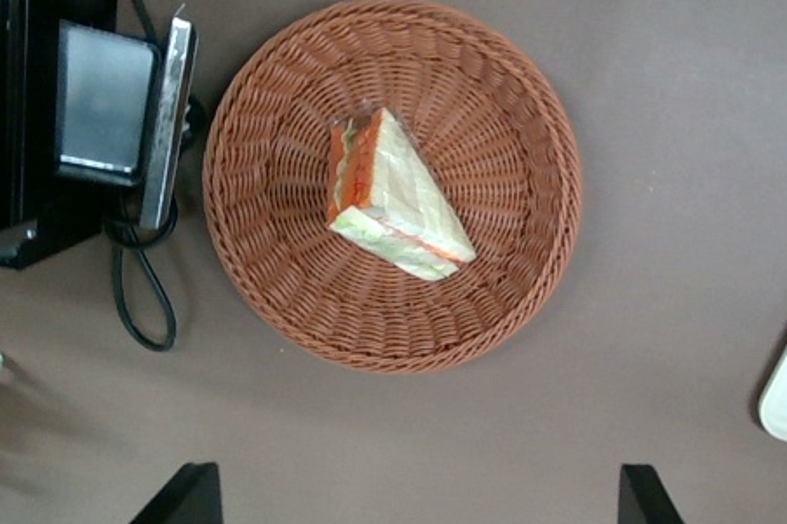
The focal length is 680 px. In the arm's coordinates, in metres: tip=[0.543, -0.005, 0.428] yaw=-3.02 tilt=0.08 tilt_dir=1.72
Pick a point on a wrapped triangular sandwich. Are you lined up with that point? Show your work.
Wrapped triangular sandwich: at (399, 199)
Where the gripper would land: (457, 198)
Gap right in the picture ≈ -0.039 m
Gap up in the picture ≈ 0.014 m
Picture right, in the arm's axes = (cos(yaw), sin(yaw)) = (cos(-3.02), sin(-3.02)) = (-0.993, -0.121)
Picture up, in the arm's axes = (-sin(yaw), cos(yaw)) = (0.121, -0.993)
Move = gap right * picture right + gap up * picture up = -0.039 * (-0.993, -0.121) + 0.014 * (0.121, -0.993) = (0.040, -0.009) m
New position = tip + move = (0.543, -0.005) + (0.040, -0.009) = (0.583, -0.014) m
Length of the move = sqrt(0.040^2 + (-0.009)^2) = 0.041 m
Lined up (within 0.02 m)? 0.041 >= 0.02, so no
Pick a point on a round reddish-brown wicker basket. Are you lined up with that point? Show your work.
Round reddish-brown wicker basket: at (507, 91)
Where the gripper would land: (457, 198)
Gap right in the picture ≈ 0.042 m
Gap up in the picture ≈ 0.086 m
Picture right, in the arm's axes = (cos(yaw), sin(yaw)) = (cos(-3.02), sin(-3.02)) = (-0.993, -0.121)
Picture up, in the arm's axes = (-sin(yaw), cos(yaw)) = (0.121, -0.993)
Move = gap right * picture right + gap up * picture up = 0.042 * (-0.993, -0.121) + 0.086 * (0.121, -0.993) = (-0.031, -0.090) m
New position = tip + move = (0.543, -0.005) + (-0.031, -0.090) = (0.512, -0.095) m
Length of the move = sqrt((-0.031)^2 + (-0.090)^2) = 0.095 m
Lined up (within 0.02 m)? 0.095 >= 0.02, so no
